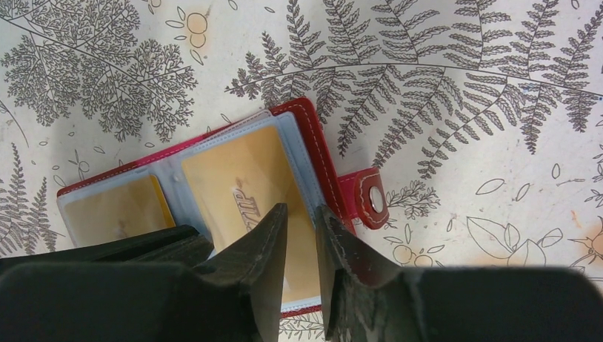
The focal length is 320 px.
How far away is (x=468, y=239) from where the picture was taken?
147mm

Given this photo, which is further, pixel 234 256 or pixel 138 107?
pixel 138 107

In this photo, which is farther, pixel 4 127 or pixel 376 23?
pixel 4 127

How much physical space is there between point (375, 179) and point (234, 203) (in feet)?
0.23

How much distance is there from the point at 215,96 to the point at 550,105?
0.15m

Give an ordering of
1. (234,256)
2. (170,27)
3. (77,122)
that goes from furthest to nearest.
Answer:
(77,122) > (170,27) > (234,256)

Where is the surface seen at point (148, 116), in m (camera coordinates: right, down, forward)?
(-0.081, -0.029, 0.170)

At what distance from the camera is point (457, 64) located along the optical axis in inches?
5.36

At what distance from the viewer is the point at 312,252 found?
0.16 meters

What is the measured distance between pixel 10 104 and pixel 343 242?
0.700 feet

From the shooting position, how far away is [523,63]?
131 mm

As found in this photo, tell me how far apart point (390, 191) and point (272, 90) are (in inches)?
2.90

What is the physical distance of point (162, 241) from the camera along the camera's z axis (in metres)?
0.15

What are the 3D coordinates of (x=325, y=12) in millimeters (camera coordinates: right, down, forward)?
(11, -71, 143)

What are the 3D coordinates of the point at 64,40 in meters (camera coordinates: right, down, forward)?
(-0.128, -0.071, 0.173)

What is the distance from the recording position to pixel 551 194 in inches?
5.38

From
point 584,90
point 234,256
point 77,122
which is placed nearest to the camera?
point 234,256

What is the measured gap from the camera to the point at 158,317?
36 mm

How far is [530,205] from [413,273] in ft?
0.44

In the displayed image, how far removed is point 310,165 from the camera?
0.15 metres

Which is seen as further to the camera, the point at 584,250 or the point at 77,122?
the point at 77,122

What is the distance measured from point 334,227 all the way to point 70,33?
176mm

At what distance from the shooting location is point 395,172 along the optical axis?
14.9 centimetres
